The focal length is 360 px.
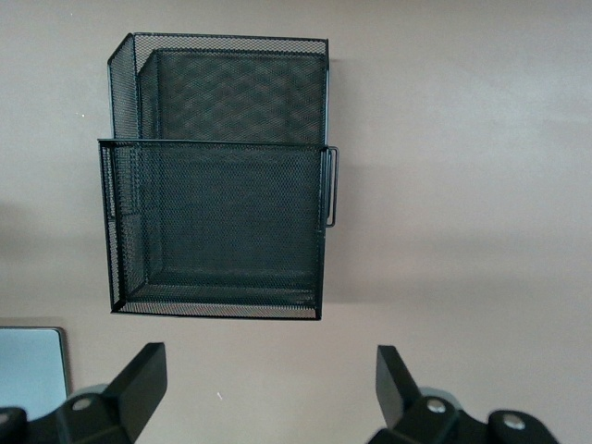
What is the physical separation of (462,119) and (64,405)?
21.87 inches

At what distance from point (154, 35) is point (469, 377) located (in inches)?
27.14

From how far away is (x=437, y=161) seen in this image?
20.83 inches

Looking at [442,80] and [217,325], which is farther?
[217,325]

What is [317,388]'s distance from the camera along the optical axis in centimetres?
59.5

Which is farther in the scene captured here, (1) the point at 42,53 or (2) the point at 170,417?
(2) the point at 170,417

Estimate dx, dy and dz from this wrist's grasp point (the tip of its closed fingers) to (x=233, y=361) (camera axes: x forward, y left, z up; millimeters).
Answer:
(424, 96, -167)

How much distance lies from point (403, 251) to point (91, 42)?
550 mm

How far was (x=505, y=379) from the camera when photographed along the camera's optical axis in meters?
0.589

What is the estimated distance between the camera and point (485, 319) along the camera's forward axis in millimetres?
571

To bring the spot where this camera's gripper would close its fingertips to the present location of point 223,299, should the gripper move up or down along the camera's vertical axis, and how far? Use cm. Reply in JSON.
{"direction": "down", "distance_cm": 3.4}

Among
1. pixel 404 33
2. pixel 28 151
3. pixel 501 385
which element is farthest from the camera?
pixel 501 385

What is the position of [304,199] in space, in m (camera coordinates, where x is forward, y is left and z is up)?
(0.534, -0.009, 0.036)

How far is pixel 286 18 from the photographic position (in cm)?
49.7

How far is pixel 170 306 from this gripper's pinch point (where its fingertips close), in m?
0.297

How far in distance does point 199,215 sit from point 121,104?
0.621ft

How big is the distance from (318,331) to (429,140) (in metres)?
0.341

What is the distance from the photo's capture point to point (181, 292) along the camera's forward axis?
0.465 m

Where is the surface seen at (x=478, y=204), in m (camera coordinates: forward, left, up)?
(0.539, -0.273, 0.028)

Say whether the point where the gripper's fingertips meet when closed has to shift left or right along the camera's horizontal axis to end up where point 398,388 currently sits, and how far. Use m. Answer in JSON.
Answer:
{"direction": "right", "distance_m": 0.043}

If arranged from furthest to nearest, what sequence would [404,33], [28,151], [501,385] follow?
[501,385]
[28,151]
[404,33]

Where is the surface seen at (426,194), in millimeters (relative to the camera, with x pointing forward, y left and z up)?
(538, -193, 43)

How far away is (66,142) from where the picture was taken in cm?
52.8

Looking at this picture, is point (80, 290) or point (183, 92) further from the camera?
point (80, 290)

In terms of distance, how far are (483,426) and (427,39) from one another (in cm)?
52.5

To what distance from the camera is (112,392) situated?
0.114 meters

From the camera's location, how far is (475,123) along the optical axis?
51.9 cm
